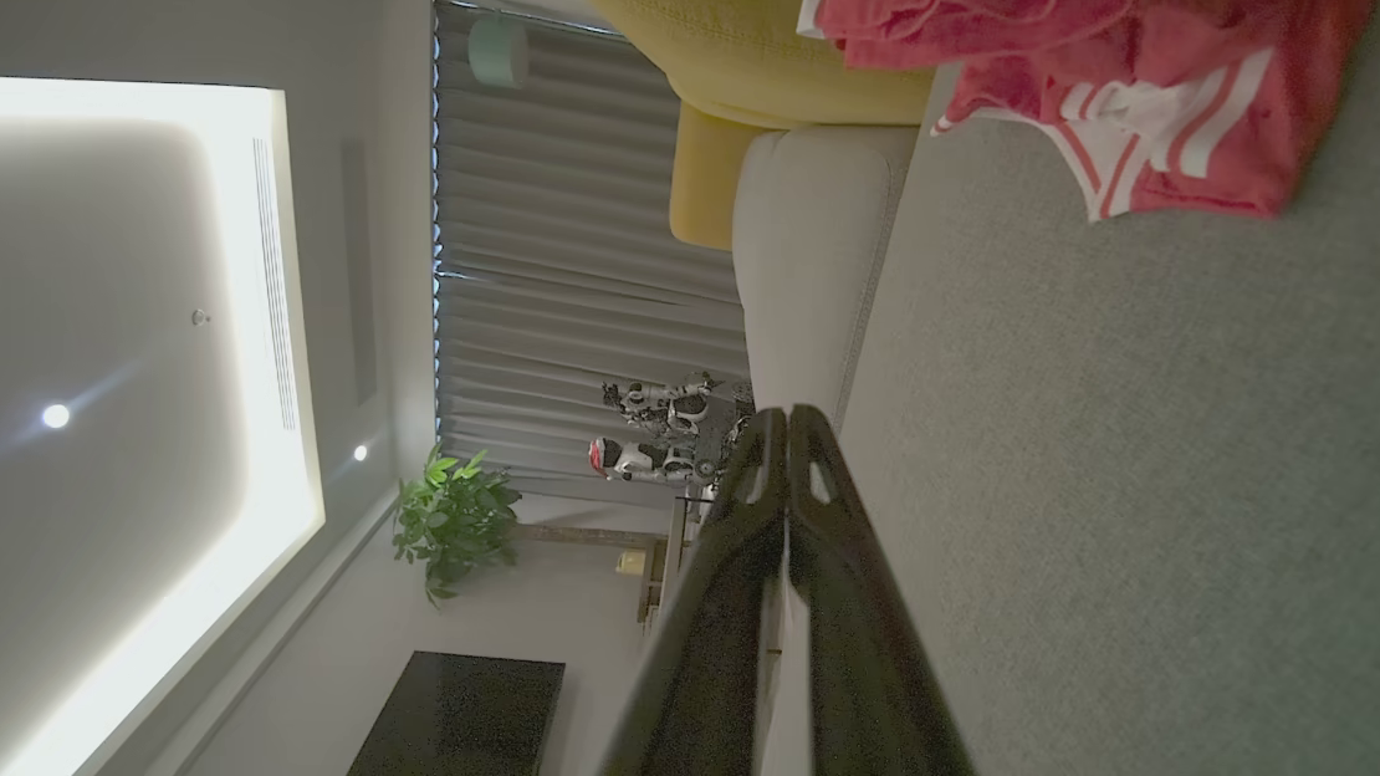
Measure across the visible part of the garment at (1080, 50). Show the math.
True size ≈ 12.6 cm
Edge pixels: (844, 50), (1349, 50)
Size in the image = 1349 - 844 = 505 px
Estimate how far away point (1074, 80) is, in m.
0.173
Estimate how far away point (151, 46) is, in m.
1.953
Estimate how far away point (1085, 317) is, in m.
0.195
